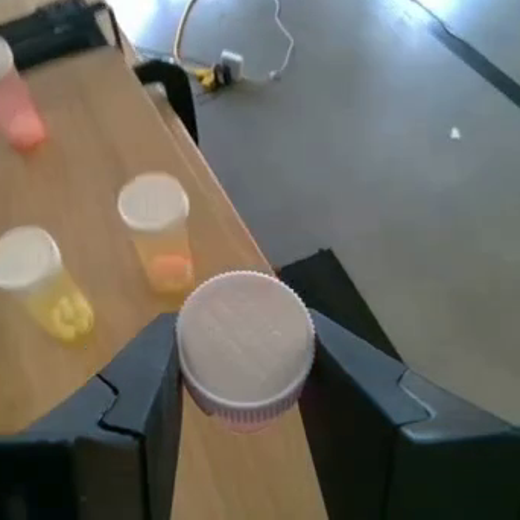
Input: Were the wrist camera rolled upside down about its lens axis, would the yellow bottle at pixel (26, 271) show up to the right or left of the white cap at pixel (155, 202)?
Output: Right
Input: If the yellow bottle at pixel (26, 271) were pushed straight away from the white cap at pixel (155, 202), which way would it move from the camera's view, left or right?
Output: Left
